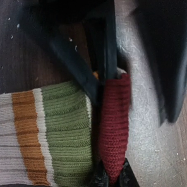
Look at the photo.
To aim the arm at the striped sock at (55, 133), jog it 4 cm to the left and 2 cm up.
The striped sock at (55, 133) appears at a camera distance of 9 cm.
